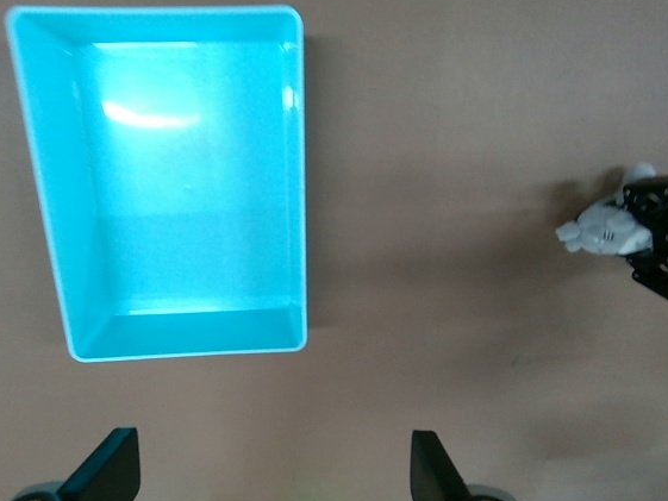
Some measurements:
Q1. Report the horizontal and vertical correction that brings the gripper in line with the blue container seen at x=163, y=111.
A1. 0.141 meters left; 0.217 meters up.

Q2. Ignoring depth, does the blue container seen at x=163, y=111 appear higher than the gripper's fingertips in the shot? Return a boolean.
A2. True.

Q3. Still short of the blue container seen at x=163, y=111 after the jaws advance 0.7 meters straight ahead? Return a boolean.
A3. False

